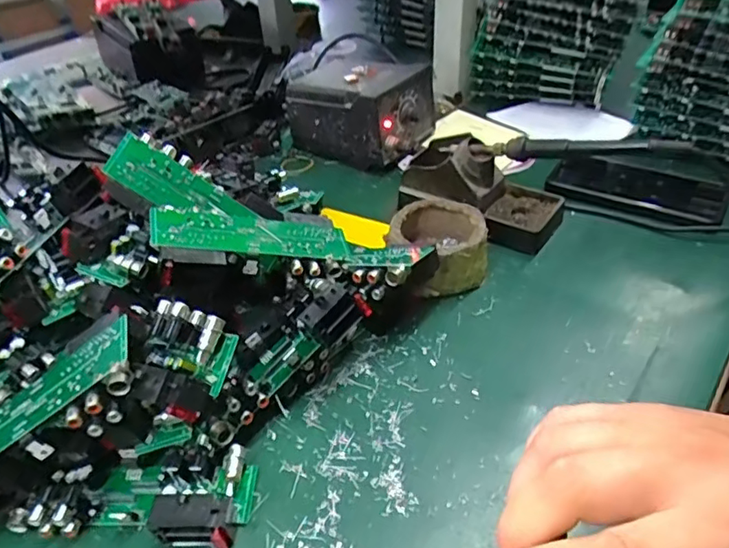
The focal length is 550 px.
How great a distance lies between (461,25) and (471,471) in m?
0.575

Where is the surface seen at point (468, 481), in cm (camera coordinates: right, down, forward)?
(6.4, 12.7, 33.5)

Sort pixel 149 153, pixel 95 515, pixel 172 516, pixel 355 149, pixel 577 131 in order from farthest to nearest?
1. pixel 577 131
2. pixel 355 149
3. pixel 149 153
4. pixel 95 515
5. pixel 172 516

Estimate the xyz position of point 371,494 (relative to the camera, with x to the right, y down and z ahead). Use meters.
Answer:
(0.004, 0.134, 0.333)

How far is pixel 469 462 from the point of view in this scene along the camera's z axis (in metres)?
0.345

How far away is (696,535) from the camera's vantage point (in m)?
0.159

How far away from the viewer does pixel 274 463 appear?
0.354 meters

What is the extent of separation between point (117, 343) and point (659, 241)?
45.9cm

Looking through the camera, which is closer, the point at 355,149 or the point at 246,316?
the point at 246,316

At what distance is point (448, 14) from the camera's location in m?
0.698

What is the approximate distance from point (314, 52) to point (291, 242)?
0.508 m

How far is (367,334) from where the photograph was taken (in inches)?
17.20

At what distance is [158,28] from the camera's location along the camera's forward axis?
829 mm

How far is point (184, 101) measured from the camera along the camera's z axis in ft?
2.344

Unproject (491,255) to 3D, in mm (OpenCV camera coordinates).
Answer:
(117, -17, 504)

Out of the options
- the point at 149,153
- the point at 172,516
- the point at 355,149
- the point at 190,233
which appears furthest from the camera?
the point at 355,149

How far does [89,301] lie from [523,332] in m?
0.314

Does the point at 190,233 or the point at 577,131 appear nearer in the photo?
the point at 190,233

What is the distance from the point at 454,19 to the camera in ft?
2.294

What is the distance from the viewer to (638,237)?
51.1cm

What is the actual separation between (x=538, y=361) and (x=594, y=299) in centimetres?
8.8

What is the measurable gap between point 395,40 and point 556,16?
39.4cm

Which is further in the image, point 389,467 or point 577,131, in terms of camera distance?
point 577,131
